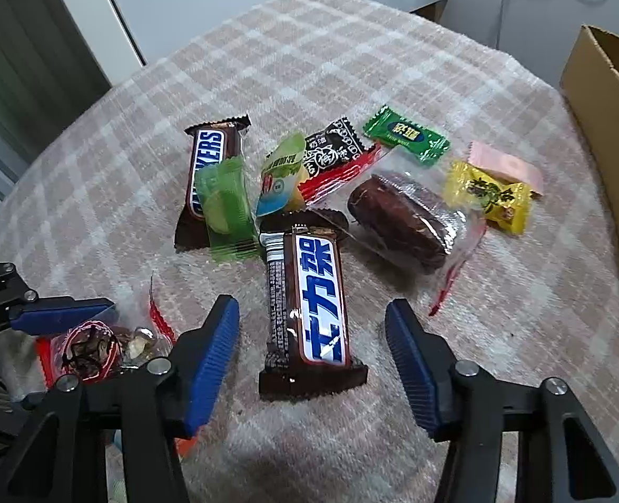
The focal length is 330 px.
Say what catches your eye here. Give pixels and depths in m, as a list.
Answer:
- plaid-covered counter [412,62]: 0.201 m
- yellow candy [491,197]: 0.141 m
- green wrapper [227,210]: 0.144 m

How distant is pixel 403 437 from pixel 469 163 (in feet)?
0.457

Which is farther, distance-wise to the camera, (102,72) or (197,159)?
(102,72)

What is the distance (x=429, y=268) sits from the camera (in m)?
0.115

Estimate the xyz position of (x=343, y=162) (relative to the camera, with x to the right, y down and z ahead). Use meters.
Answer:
(0.018, -0.047, 0.166)

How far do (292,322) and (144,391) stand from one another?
0.204ft

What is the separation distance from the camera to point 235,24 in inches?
10.07

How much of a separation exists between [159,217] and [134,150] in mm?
70

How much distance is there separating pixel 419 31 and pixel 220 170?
0.703ft

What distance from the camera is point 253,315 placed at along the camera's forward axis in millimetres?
140

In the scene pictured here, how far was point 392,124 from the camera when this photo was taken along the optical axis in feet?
0.571

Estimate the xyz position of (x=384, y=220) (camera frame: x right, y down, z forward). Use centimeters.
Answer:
(2.9, -1.2, 12.5)

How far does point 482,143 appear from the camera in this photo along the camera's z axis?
0.537 ft

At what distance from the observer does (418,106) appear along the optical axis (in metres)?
0.182

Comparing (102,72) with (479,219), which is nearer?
(479,219)

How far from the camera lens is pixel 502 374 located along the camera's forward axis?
0.117 m

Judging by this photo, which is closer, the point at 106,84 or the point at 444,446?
the point at 444,446

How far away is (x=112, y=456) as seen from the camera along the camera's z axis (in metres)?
0.115
